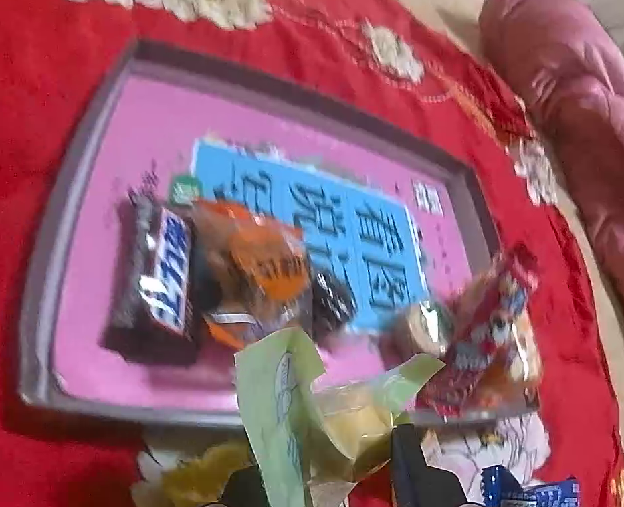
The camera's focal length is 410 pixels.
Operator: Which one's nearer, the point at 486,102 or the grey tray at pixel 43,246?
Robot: The grey tray at pixel 43,246
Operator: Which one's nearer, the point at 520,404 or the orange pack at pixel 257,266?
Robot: The orange pack at pixel 257,266
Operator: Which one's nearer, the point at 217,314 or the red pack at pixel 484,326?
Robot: The point at 217,314
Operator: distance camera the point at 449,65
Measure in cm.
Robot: 51.1 cm
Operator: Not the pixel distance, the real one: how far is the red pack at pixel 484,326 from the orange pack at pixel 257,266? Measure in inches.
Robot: 5.4 in
